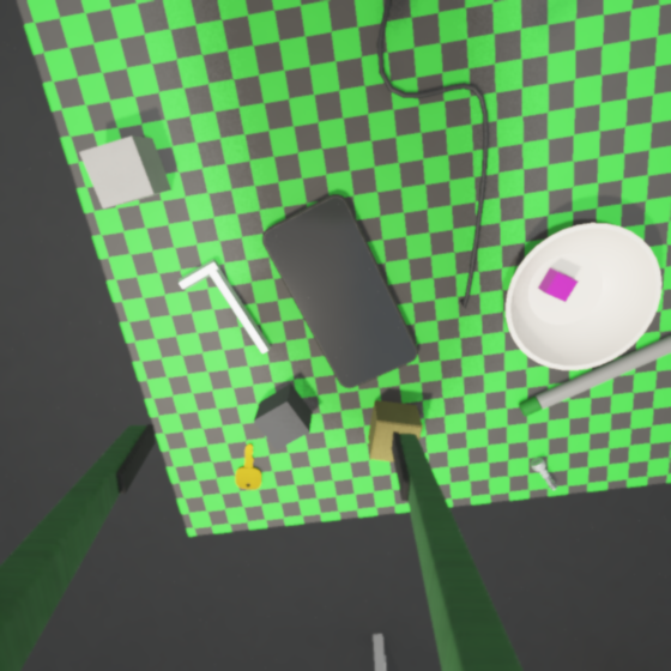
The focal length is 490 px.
How far away from the viewer does the phone at (340, 291) sit?
A. 21.6 centimetres B. 60.3 centimetres C. 36.1 centimetres D. 100.7 centimetres
C.
I'd like to know which is nearer the camera: the bowl at (596, 302) or the cube at (126, 170).
A. the cube B. the bowl
A.
How far away from the viewer does the spot at (370, 328) sit?
A. 72.9 centimetres B. 37.1 centimetres
B.
What is the distance between the camera and the block at (283, 417)?
A. 19.1 centimetres B. 37.2 centimetres
B.
Where along the depth axis is the hex key at (229, 296), counting from the camera?
A. 36.4 centimetres B. 62.7 centimetres
A.
Tell me how far into the scene the spot at (20, 116) sits, measured from the camera.
A. 230.0 centimetres B. 117.3 centimetres
B.
Report the depth value at the spot at (454, 203).
A. 50.2 centimetres B. 34.6 centimetres
B.
Of the two, the spot at (312, 447) and the spot at (197, 235), which is closest to the camera?
A. the spot at (312, 447) B. the spot at (197, 235)
B.
